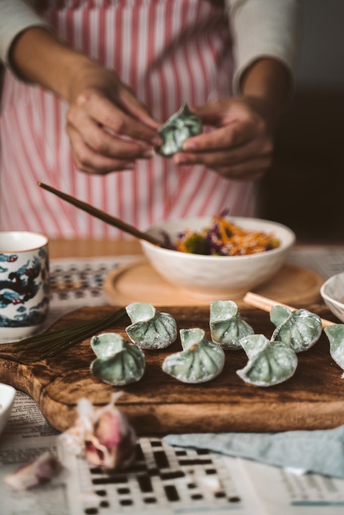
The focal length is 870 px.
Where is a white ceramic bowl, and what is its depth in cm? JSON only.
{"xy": [217, 267], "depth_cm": 92.3}
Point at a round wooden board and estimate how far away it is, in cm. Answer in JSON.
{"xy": [166, 294], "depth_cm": 98.5}
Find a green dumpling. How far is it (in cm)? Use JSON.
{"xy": [195, 358], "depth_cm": 72.8}
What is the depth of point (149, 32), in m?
1.20
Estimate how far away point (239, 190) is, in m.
1.31
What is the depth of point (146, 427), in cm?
72.0
